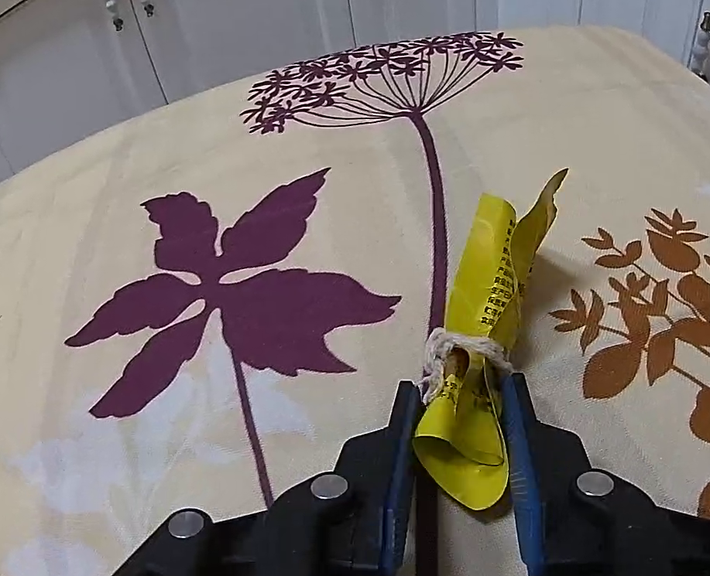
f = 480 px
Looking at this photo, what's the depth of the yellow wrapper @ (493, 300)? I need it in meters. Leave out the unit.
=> 0.12
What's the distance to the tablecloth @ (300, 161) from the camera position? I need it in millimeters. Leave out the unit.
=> 214
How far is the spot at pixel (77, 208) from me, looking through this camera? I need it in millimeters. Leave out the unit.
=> 238
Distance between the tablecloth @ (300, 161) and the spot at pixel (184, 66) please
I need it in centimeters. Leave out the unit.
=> 87
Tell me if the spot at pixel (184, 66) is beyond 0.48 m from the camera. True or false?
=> true
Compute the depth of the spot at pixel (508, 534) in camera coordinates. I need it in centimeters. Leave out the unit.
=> 10
